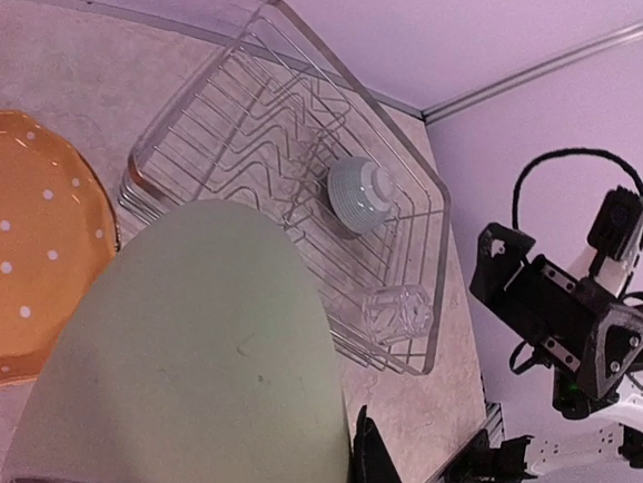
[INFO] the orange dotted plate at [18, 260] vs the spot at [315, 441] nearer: spot at [315, 441]
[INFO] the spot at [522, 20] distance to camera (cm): 56
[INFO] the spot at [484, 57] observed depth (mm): 687
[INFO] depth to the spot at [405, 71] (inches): 28
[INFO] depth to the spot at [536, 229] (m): 0.77
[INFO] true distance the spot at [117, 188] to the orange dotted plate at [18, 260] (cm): 14
